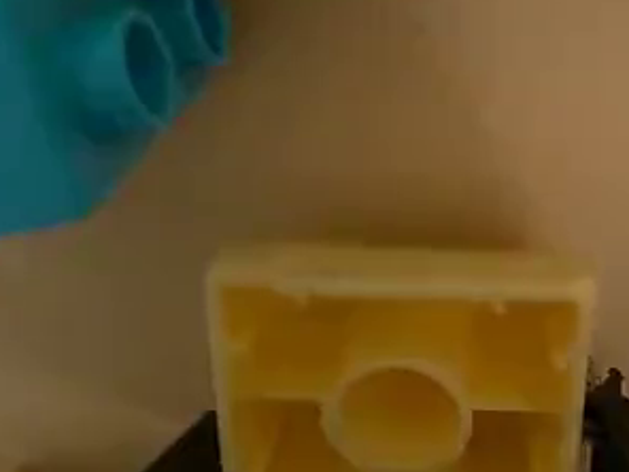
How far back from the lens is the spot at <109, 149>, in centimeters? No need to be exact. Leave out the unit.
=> 6
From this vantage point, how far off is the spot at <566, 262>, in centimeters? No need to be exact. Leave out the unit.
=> 7
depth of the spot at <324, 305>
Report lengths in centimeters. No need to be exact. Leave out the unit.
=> 8
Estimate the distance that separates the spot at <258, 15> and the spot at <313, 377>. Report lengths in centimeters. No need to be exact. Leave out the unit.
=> 4
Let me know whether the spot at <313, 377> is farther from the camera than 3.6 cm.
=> Yes
